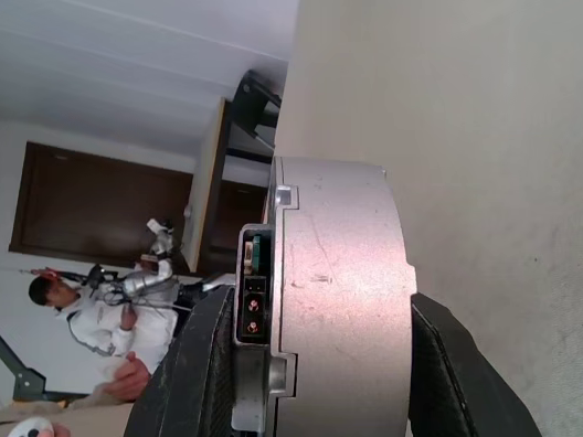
* **distance camera to the point at (x=427, y=408):** 7.7 cm
* **distance camera to the point at (x=309, y=408):** 7.5 cm
* **distance camera to the point at (x=457, y=339):** 7.8 cm
* **distance camera to the point at (x=383, y=194):** 9.9 cm
* **distance camera to the point at (x=391, y=349):** 7.8 cm
* **distance camera to the point at (x=579, y=227):** 17.3 cm
* **depth of the point at (x=378, y=173):** 10.4 cm
* **range the point at (x=457, y=339) to the point at (x=427, y=408):** 1.3 cm
